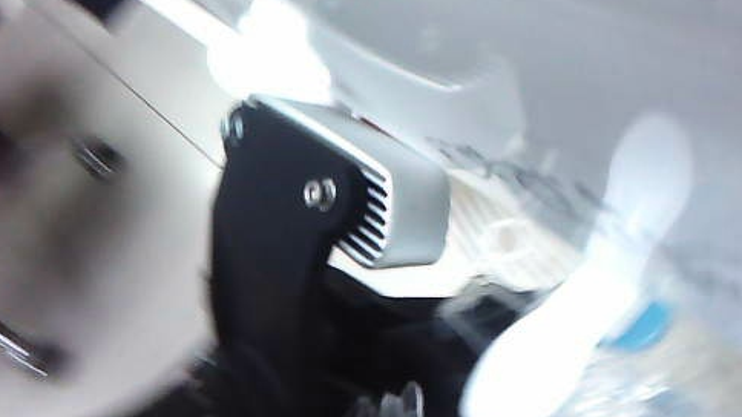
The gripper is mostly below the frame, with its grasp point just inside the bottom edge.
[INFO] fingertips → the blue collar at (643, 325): 9.2 centimeters
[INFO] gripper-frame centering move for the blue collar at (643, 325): Right 5.7 centimeters and down 4.4 centimeters
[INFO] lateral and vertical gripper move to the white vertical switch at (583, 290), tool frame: Right 4.1 centimeters and down 3.2 centimeters
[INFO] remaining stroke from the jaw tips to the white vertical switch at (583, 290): 5.6 centimeters
